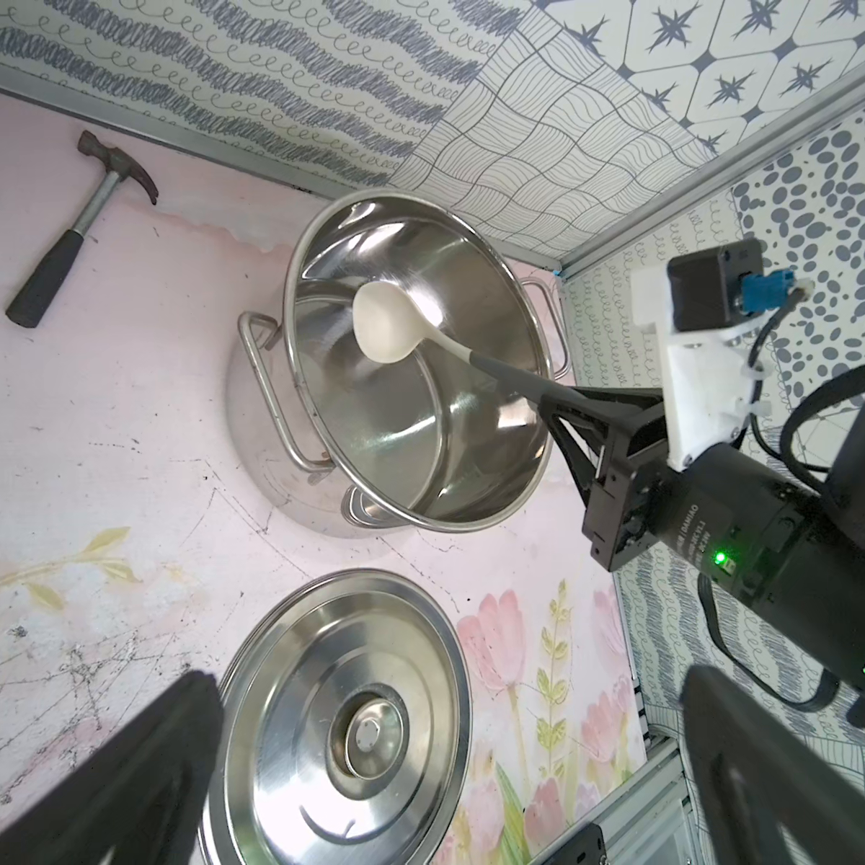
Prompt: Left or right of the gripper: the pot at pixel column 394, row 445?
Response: left

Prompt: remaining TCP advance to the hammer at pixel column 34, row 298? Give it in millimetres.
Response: 293 mm

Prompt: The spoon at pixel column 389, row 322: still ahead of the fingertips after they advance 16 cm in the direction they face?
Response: yes

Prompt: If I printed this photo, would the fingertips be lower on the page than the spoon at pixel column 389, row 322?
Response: yes

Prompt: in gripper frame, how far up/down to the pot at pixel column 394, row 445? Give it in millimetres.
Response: 176 mm down

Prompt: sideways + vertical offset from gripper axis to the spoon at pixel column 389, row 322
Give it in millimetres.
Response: 59 mm to the left; 46 mm down

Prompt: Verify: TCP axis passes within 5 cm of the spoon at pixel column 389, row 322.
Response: no

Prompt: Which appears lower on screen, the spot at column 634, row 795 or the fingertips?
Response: the spot at column 634, row 795

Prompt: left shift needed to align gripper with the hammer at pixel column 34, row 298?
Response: yes

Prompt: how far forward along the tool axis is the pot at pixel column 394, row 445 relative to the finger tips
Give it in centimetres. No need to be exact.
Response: 40 cm

